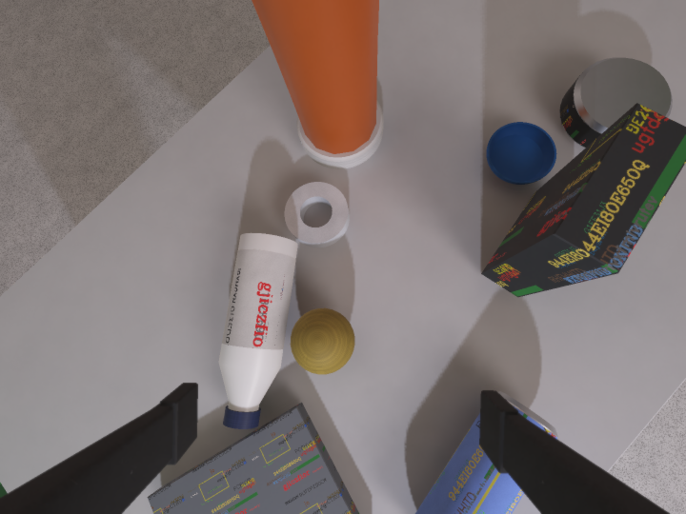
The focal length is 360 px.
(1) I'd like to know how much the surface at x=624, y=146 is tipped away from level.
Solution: ~0 degrees
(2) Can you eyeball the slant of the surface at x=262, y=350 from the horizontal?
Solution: ~37 degrees
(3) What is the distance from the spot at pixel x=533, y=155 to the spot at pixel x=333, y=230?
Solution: ~0.212 metres
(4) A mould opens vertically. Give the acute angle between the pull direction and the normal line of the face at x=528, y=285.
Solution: ~90 degrees
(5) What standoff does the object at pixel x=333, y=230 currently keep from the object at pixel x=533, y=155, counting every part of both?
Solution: ~0.143 metres
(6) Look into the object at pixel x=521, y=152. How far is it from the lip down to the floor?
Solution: ~0.012 metres
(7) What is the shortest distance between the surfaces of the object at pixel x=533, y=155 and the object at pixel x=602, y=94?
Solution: ~0.024 metres
